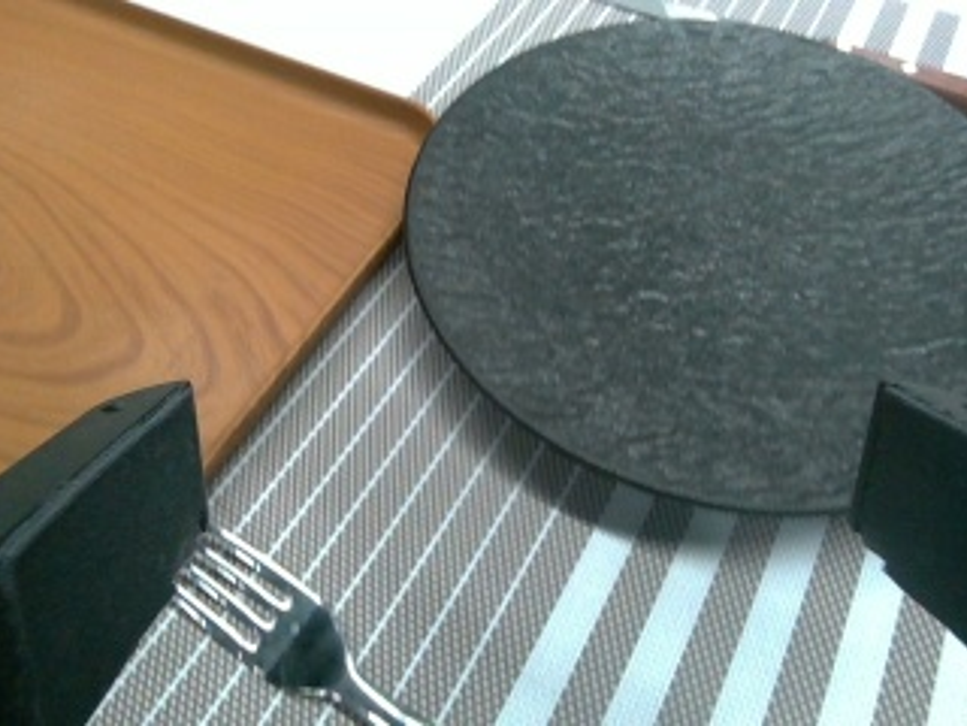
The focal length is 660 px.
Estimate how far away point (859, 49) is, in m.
0.278
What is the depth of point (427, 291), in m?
0.202
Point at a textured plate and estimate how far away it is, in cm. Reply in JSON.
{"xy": [726, 234], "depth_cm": 22.8}
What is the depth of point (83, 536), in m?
0.064
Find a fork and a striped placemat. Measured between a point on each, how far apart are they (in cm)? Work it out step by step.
Fork: at (249, 603), depth ≈ 17.8 cm
Striped placemat: at (557, 597), depth ≈ 17.8 cm
Difference across the image ≈ 8.4 cm
Depth difference = 17.8 - 17.8 = 0.0 cm
Straight-line distance = √(difference across the image² + depth difference²) = √(8.4² + 0.0²) = 8.4 cm
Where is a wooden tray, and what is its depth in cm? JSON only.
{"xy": [116, 186], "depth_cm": 25.9}
